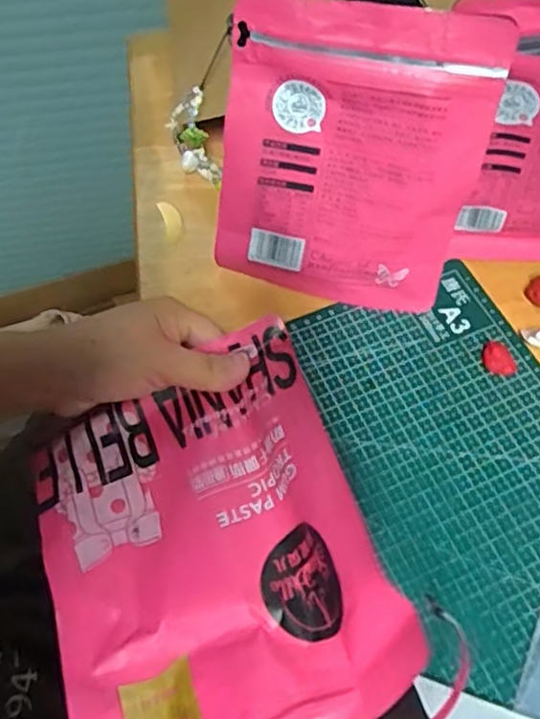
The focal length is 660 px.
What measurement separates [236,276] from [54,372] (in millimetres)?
179

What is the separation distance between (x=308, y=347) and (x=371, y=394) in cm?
5.2

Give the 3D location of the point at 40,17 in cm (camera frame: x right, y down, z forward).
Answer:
(-22.7, -33.8, 61.3)

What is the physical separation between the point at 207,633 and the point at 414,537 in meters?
0.152

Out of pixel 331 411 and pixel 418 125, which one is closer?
pixel 418 125

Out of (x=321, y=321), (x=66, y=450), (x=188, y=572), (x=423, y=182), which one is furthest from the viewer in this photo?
(x=321, y=321)

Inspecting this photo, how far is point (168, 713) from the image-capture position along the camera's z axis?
0.933ft

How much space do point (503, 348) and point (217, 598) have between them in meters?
0.256

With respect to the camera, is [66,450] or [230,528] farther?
[66,450]

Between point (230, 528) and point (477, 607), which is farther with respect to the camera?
point (477, 607)

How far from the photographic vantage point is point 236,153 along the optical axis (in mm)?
412

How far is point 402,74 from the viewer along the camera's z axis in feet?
1.193

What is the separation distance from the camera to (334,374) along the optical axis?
0.443 metres

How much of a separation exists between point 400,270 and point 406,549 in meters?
0.175

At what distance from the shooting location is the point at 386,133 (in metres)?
0.385

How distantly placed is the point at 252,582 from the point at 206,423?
8.6 centimetres

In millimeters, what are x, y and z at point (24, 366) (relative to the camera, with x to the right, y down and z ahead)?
(-127, 3, 338)

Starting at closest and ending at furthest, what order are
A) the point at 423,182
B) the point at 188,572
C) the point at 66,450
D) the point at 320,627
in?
the point at 320,627
the point at 188,572
the point at 66,450
the point at 423,182

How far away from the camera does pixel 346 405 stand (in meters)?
0.434

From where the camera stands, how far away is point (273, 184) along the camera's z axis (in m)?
0.421

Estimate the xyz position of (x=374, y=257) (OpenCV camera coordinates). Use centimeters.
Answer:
(6.9, -6.8, 43.4)

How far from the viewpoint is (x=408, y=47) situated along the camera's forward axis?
0.355 meters

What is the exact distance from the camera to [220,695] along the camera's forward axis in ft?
0.912
